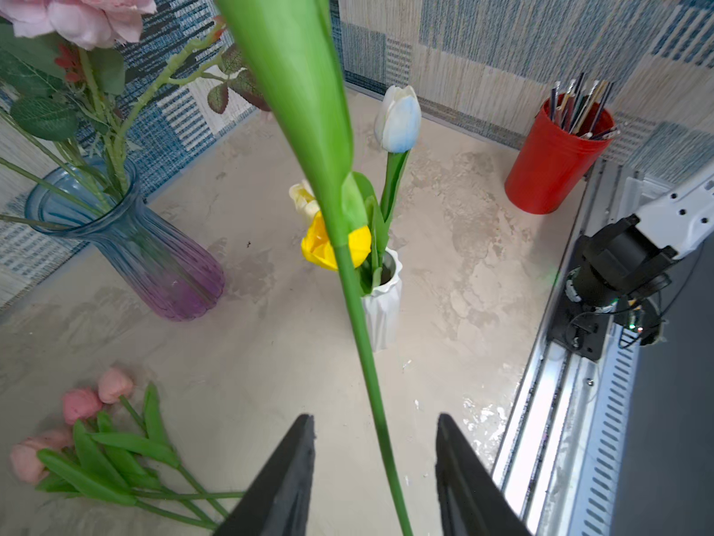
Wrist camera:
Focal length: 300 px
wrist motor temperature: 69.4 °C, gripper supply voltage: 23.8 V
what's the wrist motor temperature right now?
the wrist motor is at 69.4 °C.
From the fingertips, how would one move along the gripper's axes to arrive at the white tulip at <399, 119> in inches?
0.6 inches to the right / 3.0 inches up / 6.8 inches forward
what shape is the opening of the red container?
round
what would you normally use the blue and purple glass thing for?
it's a vase, normally used for holding flowers.
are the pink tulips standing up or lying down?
they're lying down flat on the table.
